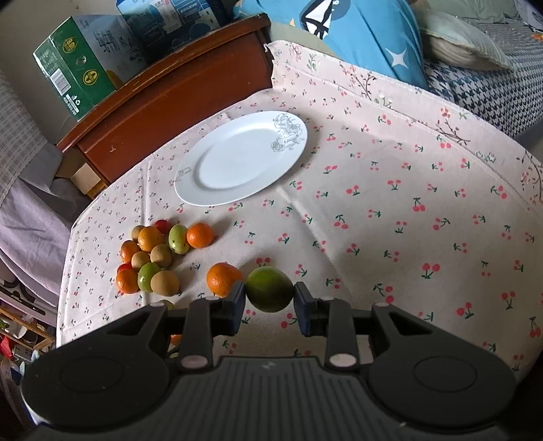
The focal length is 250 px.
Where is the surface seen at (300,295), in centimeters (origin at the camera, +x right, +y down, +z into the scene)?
(1.5, 3.2, 11.5)

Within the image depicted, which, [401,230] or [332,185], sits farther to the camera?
[332,185]

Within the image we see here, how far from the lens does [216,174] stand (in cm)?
34.2

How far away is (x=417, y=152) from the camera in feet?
0.77

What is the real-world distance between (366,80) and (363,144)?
7.9 cm

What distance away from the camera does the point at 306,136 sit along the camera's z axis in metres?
0.31

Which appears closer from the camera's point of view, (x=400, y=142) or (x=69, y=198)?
(x=400, y=142)

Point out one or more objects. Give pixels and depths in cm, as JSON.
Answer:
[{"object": "green mango-like fruit", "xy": [269, 288], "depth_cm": 13.2}]

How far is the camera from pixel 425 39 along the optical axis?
8.05 inches

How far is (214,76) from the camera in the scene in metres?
0.42

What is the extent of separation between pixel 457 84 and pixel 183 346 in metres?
0.43

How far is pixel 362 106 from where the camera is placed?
0.906ft

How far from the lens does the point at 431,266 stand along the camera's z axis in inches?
6.57

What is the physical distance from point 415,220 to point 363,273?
0.07 meters

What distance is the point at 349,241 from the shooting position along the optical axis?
0.21 m

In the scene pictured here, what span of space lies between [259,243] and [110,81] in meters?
0.41

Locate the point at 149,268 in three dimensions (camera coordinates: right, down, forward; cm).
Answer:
(-12.9, 4.4, 25.0)

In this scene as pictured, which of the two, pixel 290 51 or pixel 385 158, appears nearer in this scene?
pixel 385 158
